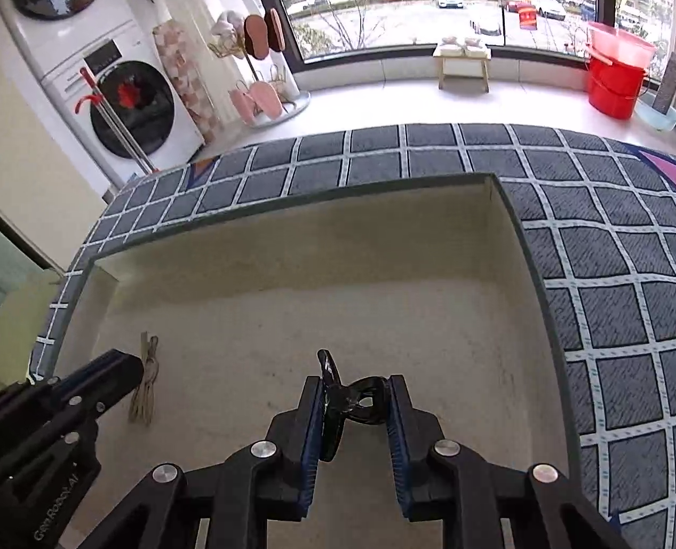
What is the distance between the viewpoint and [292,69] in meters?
1.618

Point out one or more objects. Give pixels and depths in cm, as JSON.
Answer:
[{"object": "checked cloth", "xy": [628, 325], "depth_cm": 11.3}, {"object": "black hair clip", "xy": [356, 403], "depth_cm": 11.3}]

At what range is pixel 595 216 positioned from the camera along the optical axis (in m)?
0.152

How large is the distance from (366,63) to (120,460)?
1.886 metres

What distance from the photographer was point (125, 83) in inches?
41.26

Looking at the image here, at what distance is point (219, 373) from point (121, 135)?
1136mm

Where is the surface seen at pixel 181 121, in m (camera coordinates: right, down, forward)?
(-0.806, -0.802, 1.427)

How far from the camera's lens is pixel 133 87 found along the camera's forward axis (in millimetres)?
1099

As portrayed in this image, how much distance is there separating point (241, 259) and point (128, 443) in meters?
0.131

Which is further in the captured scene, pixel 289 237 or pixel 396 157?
pixel 396 157

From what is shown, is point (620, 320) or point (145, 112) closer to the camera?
point (620, 320)

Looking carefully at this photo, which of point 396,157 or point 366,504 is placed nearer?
point 366,504

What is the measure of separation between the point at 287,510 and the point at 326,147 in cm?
24.4

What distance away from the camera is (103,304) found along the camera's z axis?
0.215 m

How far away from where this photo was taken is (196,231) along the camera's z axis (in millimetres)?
185

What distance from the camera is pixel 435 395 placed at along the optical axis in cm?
12.3

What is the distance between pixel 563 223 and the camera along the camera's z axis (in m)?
0.155

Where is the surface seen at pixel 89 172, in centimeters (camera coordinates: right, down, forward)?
(-99.8, -43.6, 99.6)
